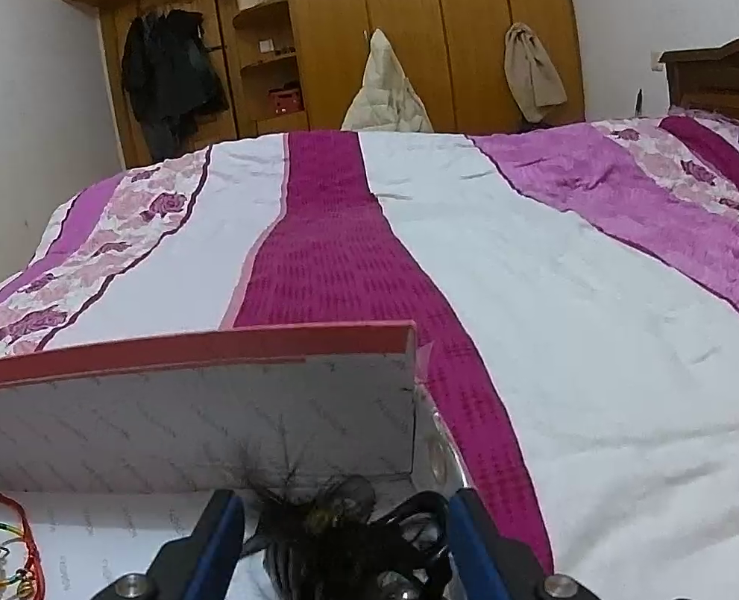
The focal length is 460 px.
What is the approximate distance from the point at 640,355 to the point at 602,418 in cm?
8.6

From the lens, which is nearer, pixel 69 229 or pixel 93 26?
pixel 69 229

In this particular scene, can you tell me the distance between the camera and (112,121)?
270.1 centimetres

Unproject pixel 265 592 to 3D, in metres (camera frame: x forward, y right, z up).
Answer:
(0.145, -0.039, -0.110)

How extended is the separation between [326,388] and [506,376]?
0.131 metres

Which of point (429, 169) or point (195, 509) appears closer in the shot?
point (195, 509)

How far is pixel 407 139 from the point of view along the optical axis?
1.101 m

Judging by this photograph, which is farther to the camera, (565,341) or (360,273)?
(360,273)

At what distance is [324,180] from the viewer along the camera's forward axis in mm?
978

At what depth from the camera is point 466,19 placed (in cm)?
215.0

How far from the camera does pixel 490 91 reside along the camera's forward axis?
231.7 centimetres

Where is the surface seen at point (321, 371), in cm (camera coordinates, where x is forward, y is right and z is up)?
(17.2, -1.8, -2.7)

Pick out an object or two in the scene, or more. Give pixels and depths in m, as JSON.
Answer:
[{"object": "black feather hairpiece", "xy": [341, 565], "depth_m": 0.119}]

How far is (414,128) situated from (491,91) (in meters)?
0.511

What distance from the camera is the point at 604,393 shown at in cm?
23.5

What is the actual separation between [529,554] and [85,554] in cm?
19.4

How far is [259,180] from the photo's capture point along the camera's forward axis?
1002mm

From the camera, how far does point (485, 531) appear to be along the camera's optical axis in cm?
8.7
